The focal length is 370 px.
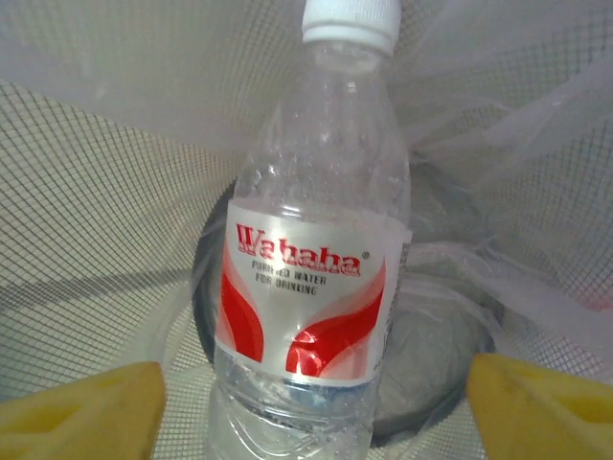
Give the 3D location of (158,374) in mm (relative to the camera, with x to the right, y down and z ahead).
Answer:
(-37, 36, 92)

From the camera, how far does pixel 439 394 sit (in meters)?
0.26

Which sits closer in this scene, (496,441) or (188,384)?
(496,441)

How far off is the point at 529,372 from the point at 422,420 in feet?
0.68

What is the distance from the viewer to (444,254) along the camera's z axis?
0.26 meters

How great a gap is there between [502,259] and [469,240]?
0.02 metres

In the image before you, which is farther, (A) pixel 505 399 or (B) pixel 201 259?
(B) pixel 201 259

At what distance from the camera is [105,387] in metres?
0.08

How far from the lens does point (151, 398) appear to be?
8.8 centimetres

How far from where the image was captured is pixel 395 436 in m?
0.26

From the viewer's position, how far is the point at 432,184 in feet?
0.87

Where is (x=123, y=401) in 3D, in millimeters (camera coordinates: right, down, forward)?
(-38, 35, 76)

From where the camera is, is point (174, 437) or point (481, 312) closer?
point (481, 312)

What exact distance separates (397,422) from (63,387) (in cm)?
23.7

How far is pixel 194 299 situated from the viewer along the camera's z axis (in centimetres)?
29.0

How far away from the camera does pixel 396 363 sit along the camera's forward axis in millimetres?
260

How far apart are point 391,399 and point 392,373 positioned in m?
0.02
